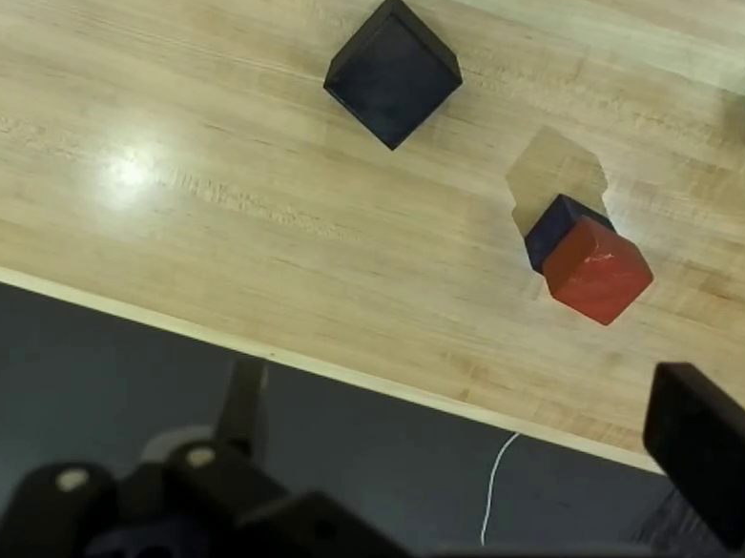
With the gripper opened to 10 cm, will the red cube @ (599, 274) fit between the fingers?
Yes.
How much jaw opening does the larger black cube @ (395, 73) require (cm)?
7.3 cm.
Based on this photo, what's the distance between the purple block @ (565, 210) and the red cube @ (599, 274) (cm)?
8.0 cm.
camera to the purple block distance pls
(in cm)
54.5 cm.
